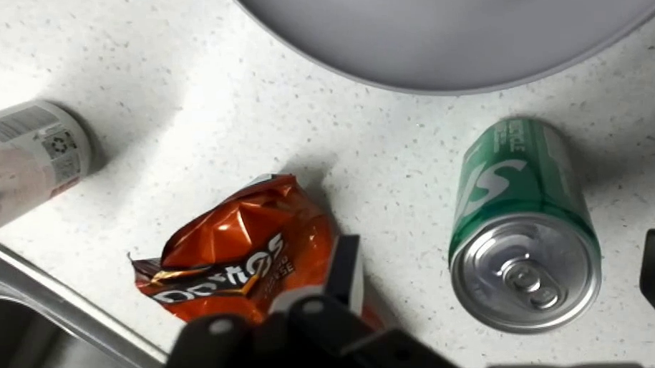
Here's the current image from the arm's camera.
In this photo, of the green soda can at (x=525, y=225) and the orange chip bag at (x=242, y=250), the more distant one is the orange chip bag.
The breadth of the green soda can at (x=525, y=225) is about 0.05 metres.
